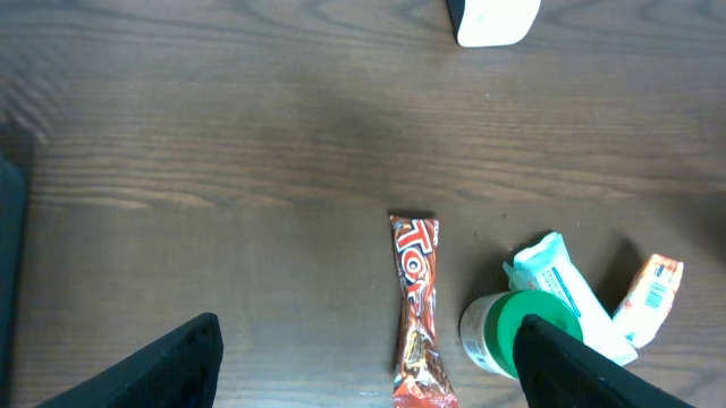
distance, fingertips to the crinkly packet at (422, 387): 23.1 centimetres
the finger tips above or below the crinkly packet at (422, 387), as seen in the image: above
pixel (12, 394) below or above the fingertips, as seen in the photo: below
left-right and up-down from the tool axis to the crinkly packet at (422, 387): right by 4.6 centimetres; down by 18.7 centimetres
